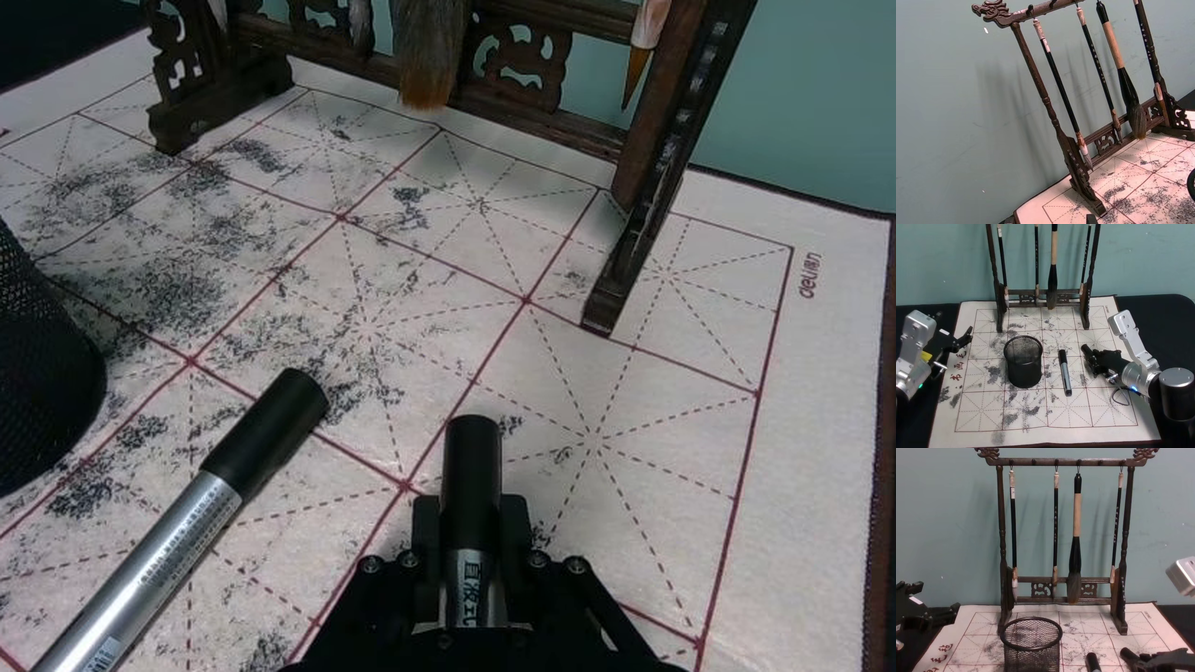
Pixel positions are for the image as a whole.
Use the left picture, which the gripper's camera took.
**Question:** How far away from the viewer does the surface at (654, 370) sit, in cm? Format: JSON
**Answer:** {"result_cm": 22.8}

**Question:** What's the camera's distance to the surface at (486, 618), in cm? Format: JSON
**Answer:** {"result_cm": 14.8}

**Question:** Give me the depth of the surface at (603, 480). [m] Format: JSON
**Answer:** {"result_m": 0.197}

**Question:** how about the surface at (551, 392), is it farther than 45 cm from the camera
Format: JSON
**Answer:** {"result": false}

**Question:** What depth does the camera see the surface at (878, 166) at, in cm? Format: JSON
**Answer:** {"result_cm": 28.7}

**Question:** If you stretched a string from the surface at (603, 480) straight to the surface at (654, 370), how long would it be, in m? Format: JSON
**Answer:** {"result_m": 0.056}

